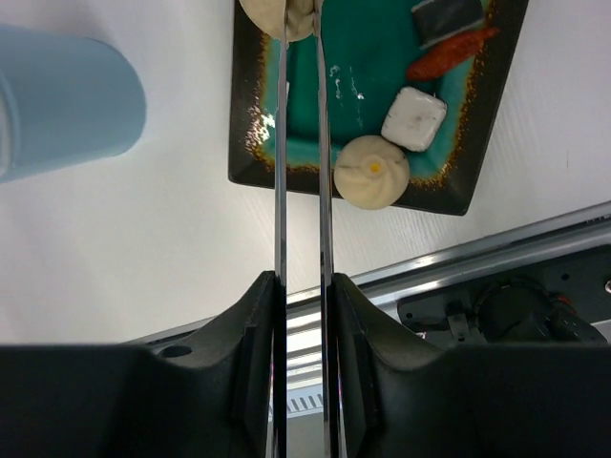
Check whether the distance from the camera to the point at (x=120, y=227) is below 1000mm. yes
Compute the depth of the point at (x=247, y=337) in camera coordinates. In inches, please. 3.3in or so.
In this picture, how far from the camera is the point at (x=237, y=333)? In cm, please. Roughly 8.6cm.
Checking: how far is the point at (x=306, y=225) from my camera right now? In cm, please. Roughly 35.9cm from the viewpoint.
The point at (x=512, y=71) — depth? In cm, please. Roughly 28.6cm from the viewpoint.
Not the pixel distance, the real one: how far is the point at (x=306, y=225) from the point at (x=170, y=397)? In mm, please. Around 316mm.
